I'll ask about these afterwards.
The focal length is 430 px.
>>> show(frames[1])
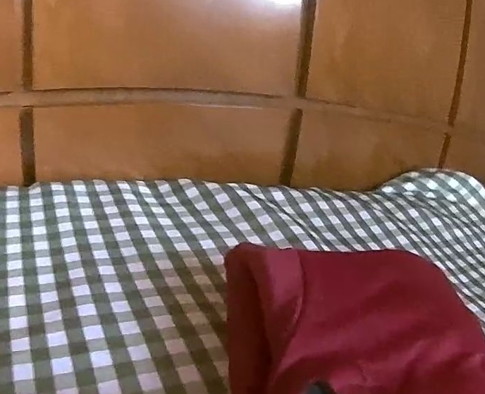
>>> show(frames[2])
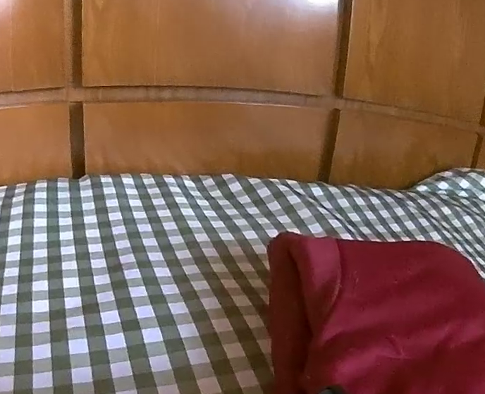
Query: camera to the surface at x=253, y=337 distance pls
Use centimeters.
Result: ~33.8 cm.
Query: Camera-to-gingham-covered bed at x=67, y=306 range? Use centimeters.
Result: ~33.9 cm.
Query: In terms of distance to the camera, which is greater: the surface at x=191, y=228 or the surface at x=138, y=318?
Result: The surface at x=191, y=228.
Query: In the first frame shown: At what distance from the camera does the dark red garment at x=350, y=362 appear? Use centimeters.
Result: ~24.4 cm.
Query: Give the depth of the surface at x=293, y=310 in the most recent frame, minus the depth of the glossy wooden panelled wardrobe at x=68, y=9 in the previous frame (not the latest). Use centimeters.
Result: -15.3 cm.
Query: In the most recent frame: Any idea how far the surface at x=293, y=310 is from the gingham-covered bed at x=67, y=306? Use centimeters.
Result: ~19.0 cm.
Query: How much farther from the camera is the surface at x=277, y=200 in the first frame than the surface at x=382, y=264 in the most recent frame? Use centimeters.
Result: 24.3 cm.
